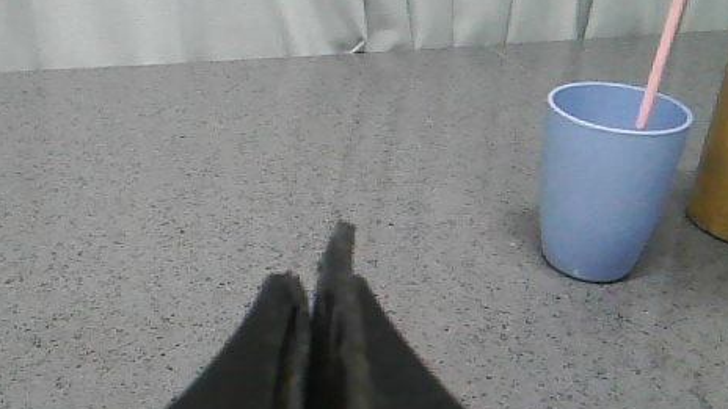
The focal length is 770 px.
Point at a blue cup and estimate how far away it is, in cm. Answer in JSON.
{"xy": [606, 168], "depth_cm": 42.2}
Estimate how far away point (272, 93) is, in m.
0.738
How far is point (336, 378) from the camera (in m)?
0.094
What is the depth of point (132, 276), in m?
0.458
